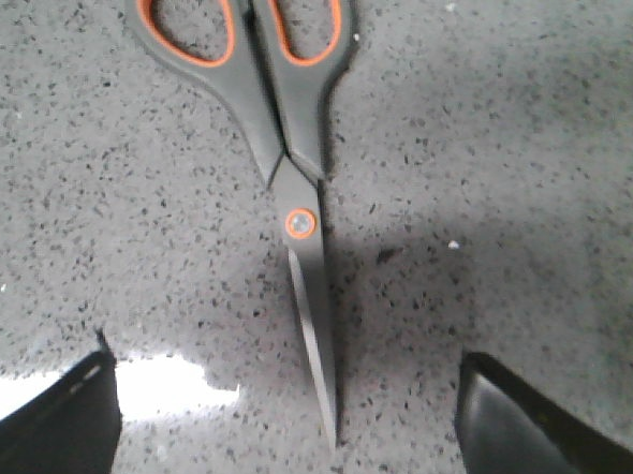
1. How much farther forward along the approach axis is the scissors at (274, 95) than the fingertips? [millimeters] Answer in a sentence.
For the fingertips to be even with the scissors at (274, 95), the arm must advance 98mm.
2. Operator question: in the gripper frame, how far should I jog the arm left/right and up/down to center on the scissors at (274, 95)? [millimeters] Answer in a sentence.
In the end effector's frame, pointing the fingers straight at the scissors at (274, 95) calls for a shift of 7mm left and 55mm up.
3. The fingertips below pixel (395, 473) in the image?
No.
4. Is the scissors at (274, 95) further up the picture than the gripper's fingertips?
Yes.
